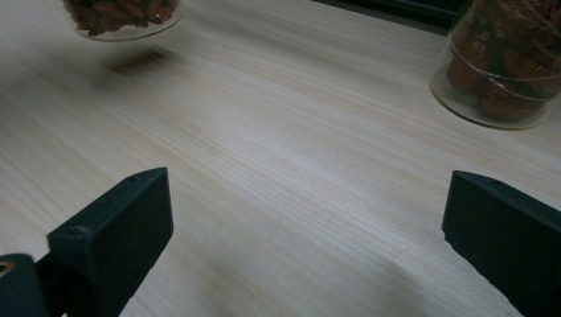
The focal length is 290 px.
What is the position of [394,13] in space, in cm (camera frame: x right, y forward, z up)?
(9.4, 23.1, 11.8)

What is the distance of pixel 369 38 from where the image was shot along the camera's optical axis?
0.690 ft

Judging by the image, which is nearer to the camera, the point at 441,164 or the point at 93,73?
the point at 441,164

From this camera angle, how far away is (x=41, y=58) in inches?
8.01

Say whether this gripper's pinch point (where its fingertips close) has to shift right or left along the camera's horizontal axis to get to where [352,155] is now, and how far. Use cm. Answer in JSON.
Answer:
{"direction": "right", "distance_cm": 2.8}

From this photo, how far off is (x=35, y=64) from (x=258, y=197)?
7.68 inches

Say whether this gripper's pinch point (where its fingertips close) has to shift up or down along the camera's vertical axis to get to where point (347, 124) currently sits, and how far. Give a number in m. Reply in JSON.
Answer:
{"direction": "up", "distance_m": 0.027}

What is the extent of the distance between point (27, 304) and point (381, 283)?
103mm

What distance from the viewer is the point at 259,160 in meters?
0.143

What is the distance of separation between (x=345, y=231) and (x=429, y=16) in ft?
0.631

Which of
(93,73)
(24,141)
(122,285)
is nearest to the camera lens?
(122,285)

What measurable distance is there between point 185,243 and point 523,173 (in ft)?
0.520

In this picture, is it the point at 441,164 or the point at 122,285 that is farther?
the point at 441,164

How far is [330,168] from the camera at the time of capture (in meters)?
0.140

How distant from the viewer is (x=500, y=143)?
0.148 m

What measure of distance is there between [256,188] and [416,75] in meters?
0.129

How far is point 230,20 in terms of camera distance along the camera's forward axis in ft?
0.760

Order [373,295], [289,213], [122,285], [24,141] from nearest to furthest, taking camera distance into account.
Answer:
[122,285] → [373,295] → [289,213] → [24,141]

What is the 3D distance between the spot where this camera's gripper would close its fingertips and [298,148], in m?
0.038

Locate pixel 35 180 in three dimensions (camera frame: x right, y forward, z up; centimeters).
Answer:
(-11.8, 13.8, -1.0)

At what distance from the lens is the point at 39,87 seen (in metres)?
0.183

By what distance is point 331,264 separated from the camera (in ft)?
0.365

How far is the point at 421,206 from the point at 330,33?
149mm

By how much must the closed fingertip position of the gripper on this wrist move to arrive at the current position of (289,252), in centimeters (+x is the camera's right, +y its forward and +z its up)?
(-0.5, 0.2, -2.9)

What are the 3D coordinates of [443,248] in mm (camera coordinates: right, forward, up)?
(66, 114, -36)

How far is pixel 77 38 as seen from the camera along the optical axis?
219 mm
